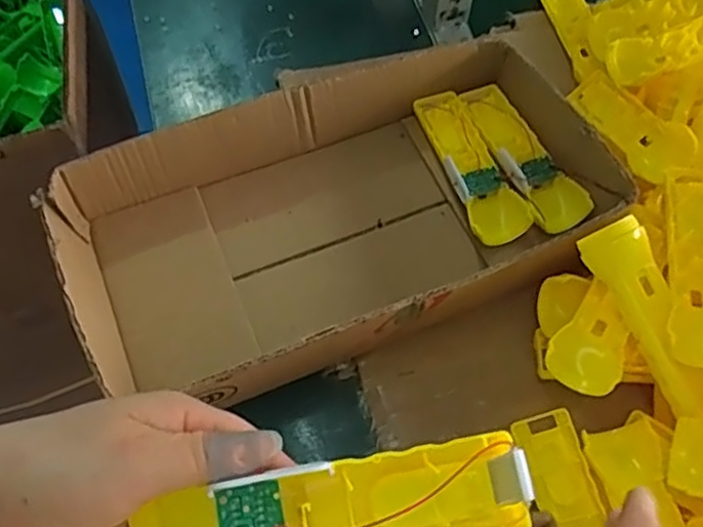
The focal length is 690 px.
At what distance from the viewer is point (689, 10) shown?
2.279ft

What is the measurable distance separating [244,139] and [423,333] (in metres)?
0.23

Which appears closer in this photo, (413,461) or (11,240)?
(413,461)

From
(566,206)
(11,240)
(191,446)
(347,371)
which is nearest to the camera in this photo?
(191,446)

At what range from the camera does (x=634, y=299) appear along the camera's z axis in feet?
1.65

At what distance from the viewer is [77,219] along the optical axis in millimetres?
570

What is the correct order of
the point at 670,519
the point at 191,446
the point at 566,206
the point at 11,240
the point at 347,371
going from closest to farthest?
the point at 191,446 < the point at 670,519 < the point at 347,371 < the point at 566,206 < the point at 11,240

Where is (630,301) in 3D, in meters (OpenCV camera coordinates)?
(0.205, 0.028, 0.506)

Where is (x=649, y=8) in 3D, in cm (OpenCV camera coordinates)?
(30.5, -26.1, 70.6)

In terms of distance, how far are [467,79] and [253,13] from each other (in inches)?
10.09

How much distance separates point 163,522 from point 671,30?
657 mm

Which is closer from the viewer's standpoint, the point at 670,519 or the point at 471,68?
the point at 670,519

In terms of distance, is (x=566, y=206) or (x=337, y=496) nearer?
(x=337, y=496)

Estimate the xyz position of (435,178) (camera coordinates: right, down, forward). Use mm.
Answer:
(77, -78, 636)

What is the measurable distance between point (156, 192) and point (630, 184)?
0.40 meters

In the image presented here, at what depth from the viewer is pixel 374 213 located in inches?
24.43

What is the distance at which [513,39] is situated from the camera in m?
0.77

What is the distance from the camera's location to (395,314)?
505mm

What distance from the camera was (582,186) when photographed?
61.2 cm

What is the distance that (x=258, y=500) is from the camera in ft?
0.91

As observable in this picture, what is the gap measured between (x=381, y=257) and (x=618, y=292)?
0.706ft

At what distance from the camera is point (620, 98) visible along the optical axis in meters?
0.63

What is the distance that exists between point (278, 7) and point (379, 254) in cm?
32.4
